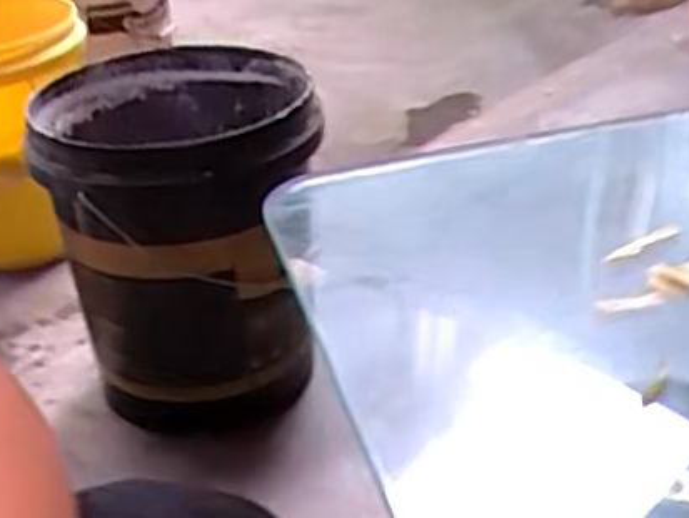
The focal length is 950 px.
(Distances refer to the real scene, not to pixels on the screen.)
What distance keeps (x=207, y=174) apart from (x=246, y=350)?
0.22 m

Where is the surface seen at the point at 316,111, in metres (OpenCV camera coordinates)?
(-0.027, -0.140, 0.905)

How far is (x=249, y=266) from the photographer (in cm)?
89.0

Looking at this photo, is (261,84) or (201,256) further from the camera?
(261,84)

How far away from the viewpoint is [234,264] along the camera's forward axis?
89.3 cm

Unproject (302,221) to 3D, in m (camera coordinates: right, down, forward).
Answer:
(-0.024, -0.021, 0.541)

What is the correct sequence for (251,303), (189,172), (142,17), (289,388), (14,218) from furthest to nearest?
(142,17)
(14,218)
(289,388)
(251,303)
(189,172)

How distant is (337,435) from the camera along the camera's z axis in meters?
1.08

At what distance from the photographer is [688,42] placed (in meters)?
2.24

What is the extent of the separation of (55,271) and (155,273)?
494 mm

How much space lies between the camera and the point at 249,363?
0.97m

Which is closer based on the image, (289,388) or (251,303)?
(251,303)

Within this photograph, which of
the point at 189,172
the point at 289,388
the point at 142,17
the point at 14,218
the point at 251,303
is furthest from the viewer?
the point at 142,17

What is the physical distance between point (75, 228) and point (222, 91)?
23.7 cm

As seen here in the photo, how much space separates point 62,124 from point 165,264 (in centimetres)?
19.9

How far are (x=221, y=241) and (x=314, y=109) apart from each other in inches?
6.15

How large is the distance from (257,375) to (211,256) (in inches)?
6.29

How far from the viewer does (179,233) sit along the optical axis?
89.4 centimetres

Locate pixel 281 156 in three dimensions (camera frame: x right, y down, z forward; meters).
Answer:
(-0.058, -0.094, 0.871)

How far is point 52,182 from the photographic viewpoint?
843 millimetres

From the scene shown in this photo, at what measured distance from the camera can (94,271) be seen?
2.982 feet

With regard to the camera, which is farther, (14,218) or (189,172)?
(14,218)

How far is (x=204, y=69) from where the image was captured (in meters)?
0.96
